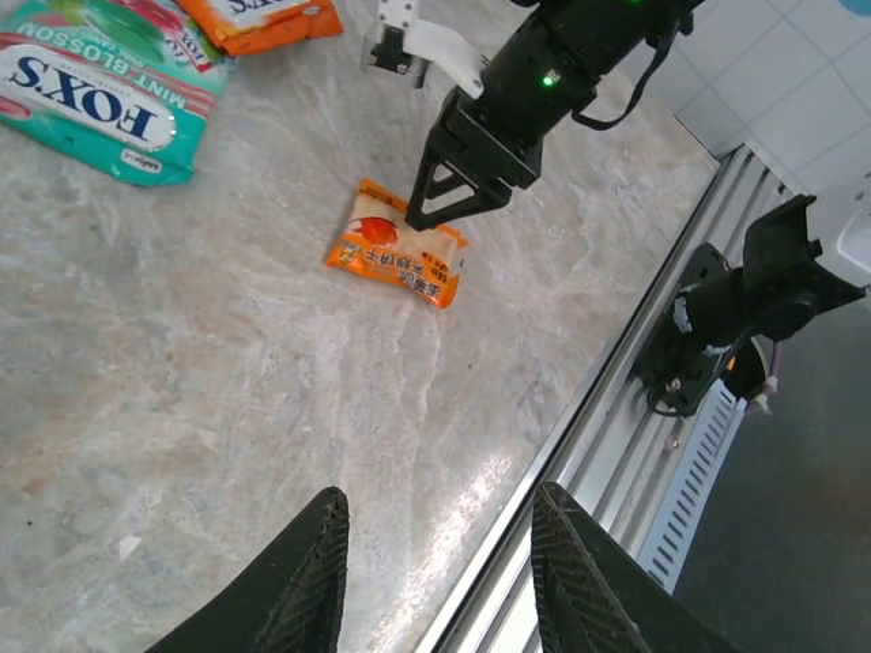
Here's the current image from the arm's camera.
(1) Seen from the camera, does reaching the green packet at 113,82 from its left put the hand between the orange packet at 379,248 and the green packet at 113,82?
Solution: No
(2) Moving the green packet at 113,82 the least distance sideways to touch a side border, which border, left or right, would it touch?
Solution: Left
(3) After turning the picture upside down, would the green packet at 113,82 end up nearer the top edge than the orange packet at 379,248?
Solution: No
